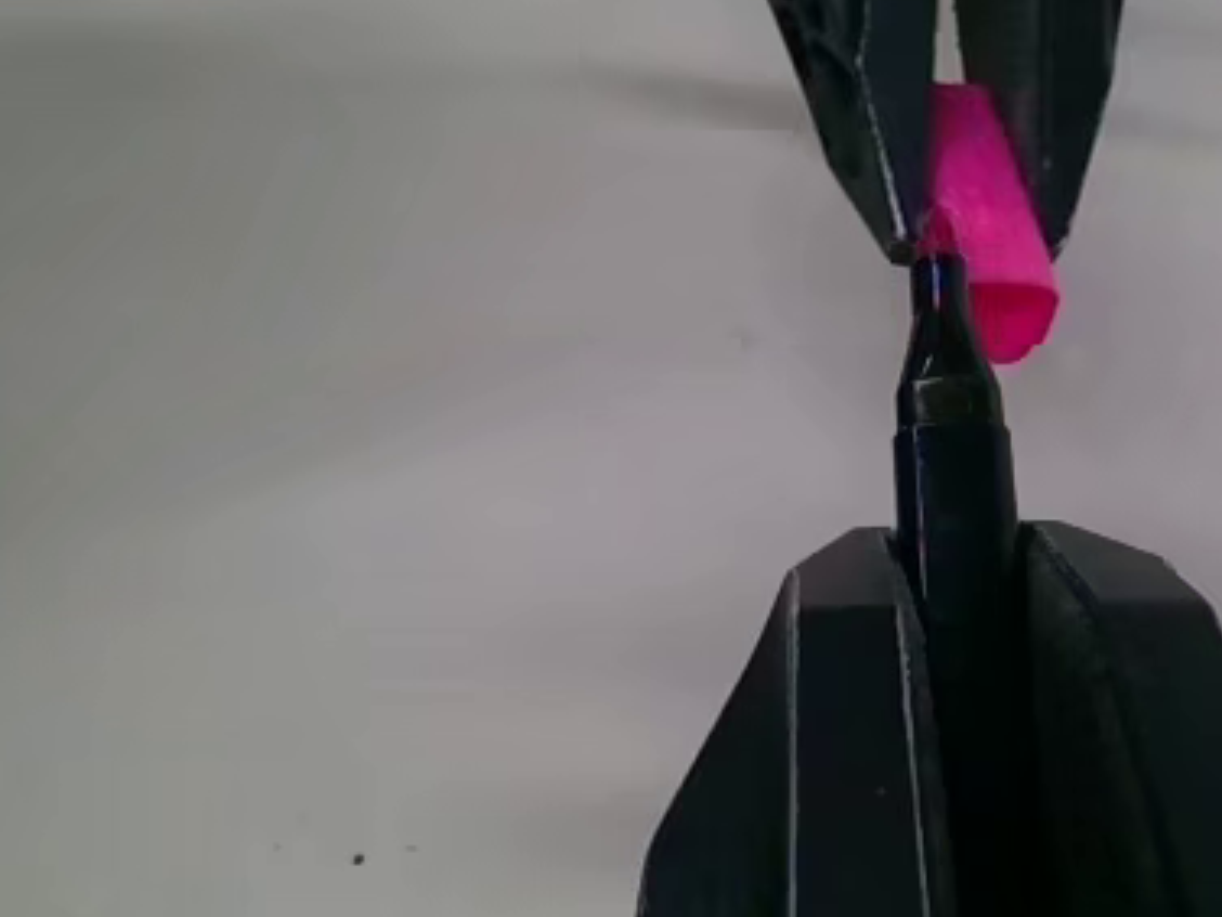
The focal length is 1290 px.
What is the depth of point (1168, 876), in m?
0.060
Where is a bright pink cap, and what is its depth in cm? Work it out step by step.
Location: (986, 216)
Edge pixels: (932, 97), (1023, 354)
Span in pixels = √((1023 - 932)² + (354 - 97)²) = 273 px
Actual span ≈ 2.6 cm
Depth = focal length × actual span / span in pixels = 1290 × 2.6 / 273 = 12.3 cm
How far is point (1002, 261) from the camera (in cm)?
11.1
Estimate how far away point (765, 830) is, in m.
0.067
